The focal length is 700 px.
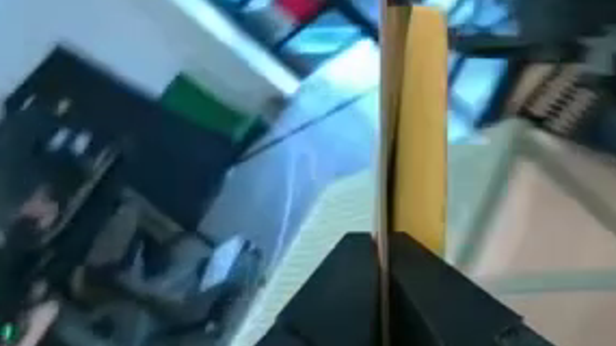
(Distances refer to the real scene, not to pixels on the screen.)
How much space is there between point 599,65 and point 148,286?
338.5cm

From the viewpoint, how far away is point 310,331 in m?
0.07

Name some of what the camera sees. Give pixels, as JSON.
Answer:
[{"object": "small yellow card box", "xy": [413, 137]}]

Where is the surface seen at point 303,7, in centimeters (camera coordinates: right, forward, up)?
(-1.7, 277.8, 66.3)

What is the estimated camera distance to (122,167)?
3.82 meters

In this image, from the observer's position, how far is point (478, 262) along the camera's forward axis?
0.63m

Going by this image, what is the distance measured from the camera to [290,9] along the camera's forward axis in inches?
110.40

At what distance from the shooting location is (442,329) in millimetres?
74

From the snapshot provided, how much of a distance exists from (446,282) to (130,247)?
11.865 ft

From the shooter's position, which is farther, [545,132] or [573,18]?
[545,132]

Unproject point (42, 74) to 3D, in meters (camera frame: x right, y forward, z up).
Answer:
(-1.467, 3.833, 0.545)

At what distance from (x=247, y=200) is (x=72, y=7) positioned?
4.935 ft

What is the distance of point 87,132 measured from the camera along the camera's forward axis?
3.82 metres

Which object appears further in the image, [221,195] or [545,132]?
[221,195]

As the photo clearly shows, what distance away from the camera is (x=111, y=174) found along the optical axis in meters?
3.79

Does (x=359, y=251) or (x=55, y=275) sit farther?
(x=55, y=275)

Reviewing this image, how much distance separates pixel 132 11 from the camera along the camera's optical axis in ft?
13.53
